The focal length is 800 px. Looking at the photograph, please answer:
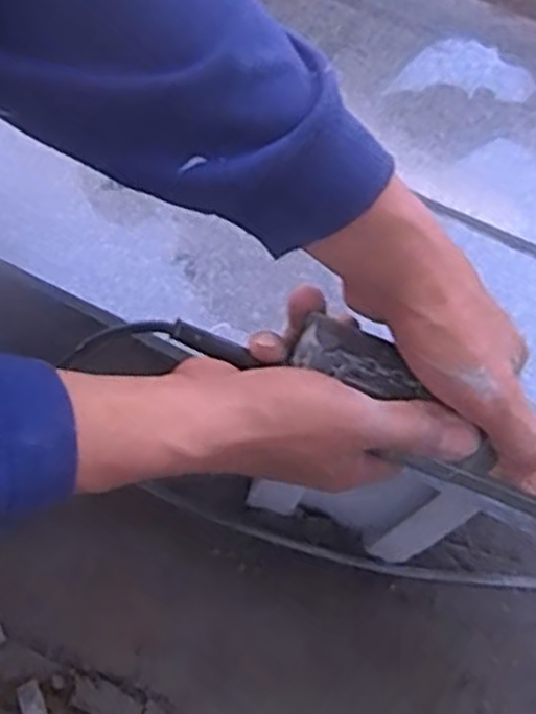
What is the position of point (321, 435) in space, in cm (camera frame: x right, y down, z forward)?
(2.3, 3.7, 37.9)

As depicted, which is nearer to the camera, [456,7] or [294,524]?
[294,524]

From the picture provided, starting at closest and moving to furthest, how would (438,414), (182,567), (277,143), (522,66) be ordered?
(277,143) < (438,414) < (182,567) < (522,66)

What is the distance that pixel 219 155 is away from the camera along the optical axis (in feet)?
1.107

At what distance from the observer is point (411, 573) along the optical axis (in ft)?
2.300

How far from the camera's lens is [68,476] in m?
0.344

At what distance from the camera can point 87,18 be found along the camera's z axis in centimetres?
29.9

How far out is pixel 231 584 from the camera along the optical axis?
654mm

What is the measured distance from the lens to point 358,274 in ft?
1.298

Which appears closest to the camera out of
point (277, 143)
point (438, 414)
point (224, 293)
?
point (277, 143)

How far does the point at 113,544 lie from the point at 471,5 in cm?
58.9

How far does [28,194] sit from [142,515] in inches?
11.00

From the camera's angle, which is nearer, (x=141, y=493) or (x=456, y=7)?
(x=141, y=493)

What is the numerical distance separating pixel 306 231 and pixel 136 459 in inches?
5.10

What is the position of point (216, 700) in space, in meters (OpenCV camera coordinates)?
(-0.040, 0.259, 0.601)

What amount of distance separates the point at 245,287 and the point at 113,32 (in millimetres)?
272

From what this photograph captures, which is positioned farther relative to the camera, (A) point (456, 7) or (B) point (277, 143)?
(A) point (456, 7)

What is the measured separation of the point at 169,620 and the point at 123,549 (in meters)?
0.069

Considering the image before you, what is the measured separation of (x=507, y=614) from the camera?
2.315 feet

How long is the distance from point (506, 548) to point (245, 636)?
25.5 centimetres

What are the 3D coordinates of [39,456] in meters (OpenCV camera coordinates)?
(-0.099, 0.043, 0.334)

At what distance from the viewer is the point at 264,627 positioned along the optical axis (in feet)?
2.108

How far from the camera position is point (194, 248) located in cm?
57.0
